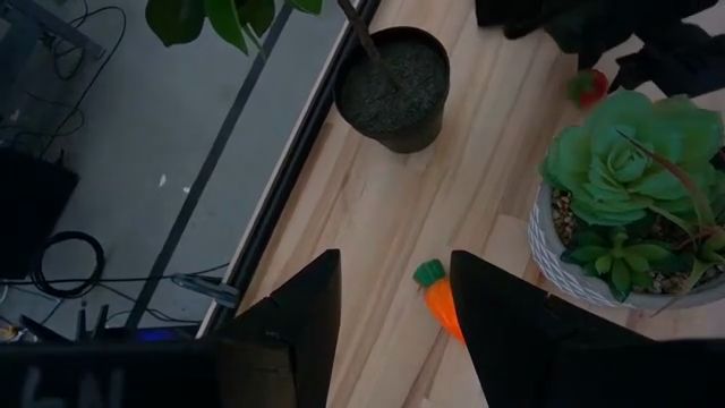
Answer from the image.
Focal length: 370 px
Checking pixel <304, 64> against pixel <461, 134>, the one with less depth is pixel <461, 134>.
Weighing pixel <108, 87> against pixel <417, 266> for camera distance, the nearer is pixel <417, 266>.
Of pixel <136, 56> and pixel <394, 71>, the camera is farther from pixel <136, 56>.
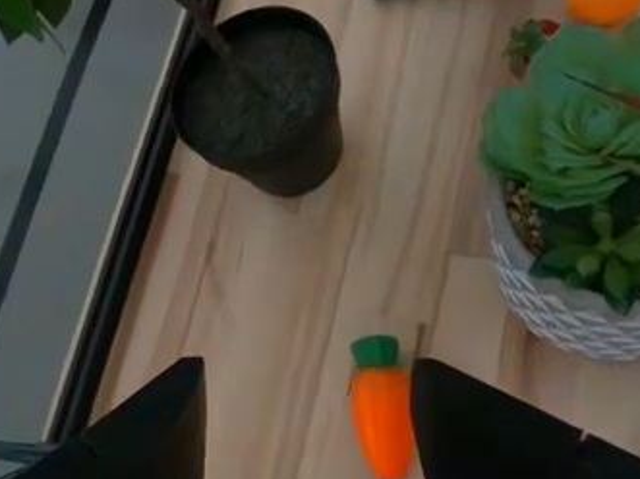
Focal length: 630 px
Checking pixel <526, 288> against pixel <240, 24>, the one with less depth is pixel <526, 288>.
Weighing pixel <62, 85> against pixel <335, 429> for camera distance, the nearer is pixel <335, 429>.
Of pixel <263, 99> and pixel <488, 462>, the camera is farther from pixel <263, 99>.
